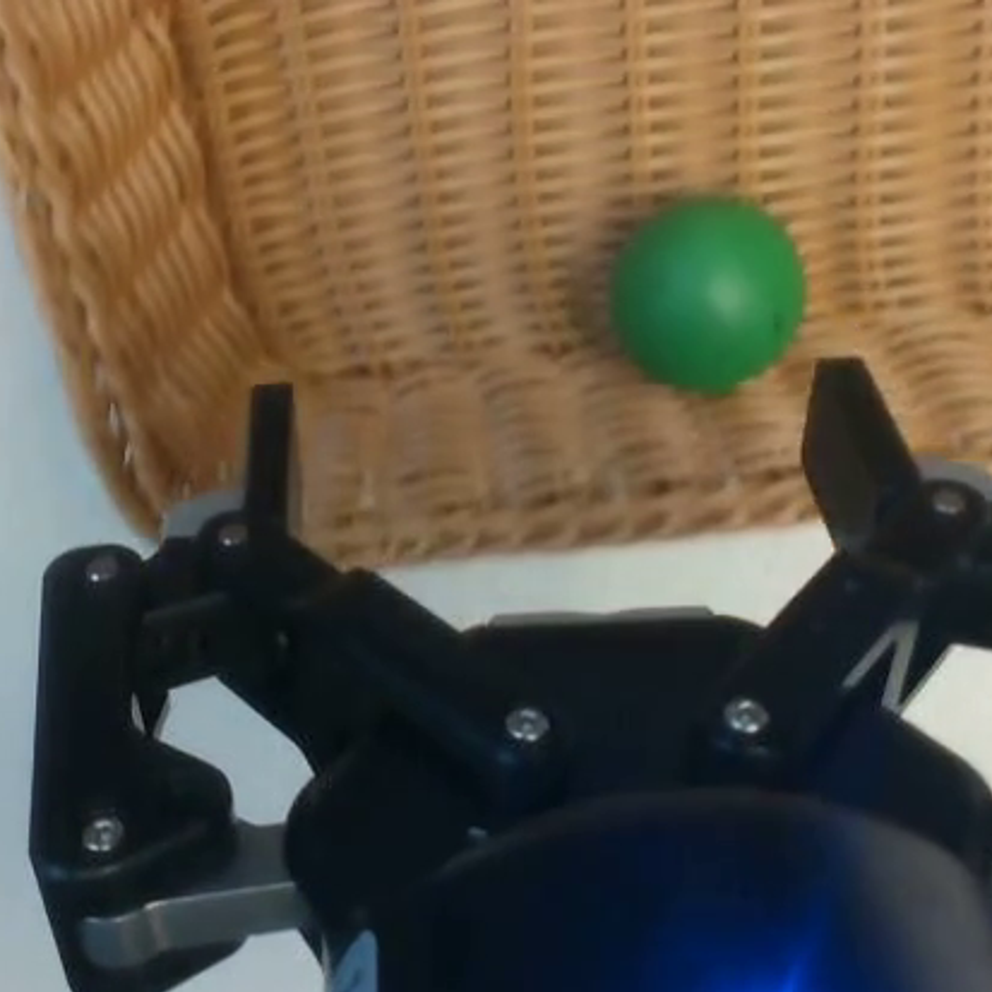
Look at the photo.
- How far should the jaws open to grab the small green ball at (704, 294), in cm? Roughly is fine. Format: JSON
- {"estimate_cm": 5}
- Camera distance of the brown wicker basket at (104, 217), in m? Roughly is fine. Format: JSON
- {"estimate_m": 0.32}
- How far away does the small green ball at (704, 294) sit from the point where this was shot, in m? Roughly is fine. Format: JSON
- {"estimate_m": 0.33}
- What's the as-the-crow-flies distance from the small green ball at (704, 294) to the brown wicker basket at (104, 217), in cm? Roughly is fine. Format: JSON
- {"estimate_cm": 14}
